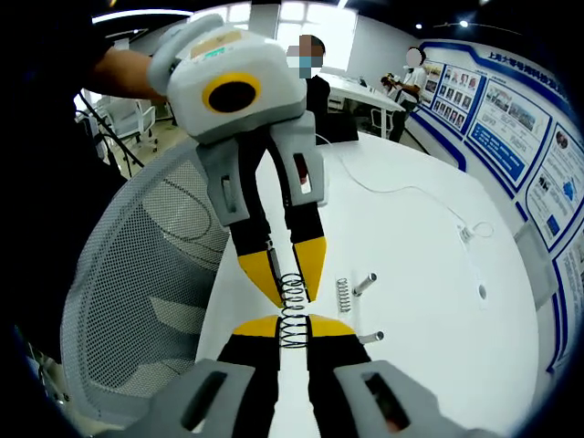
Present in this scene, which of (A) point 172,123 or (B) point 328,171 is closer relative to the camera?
(B) point 328,171

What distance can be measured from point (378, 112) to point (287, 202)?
243.7cm

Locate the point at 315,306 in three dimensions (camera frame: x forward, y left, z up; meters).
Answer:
(0.260, -0.029, -0.116)

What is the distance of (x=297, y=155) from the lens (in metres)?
0.12

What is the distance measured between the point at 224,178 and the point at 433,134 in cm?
381.8

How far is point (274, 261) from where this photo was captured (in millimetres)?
134

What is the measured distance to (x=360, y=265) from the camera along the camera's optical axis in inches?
12.34

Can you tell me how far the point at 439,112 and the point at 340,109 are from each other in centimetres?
195.3

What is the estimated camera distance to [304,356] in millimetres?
212

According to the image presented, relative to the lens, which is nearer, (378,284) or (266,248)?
(266,248)

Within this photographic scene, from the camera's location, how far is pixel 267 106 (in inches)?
3.56

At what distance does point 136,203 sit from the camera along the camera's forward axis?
191mm

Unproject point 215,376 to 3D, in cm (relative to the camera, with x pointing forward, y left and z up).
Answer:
(4.6, 2.7, -5.1)

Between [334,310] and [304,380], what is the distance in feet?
0.37

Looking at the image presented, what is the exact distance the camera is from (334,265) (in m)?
0.31

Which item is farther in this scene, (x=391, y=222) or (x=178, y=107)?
(x=391, y=222)

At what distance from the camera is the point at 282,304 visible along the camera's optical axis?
13.4cm

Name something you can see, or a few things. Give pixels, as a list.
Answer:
- wall posters (511, 109)
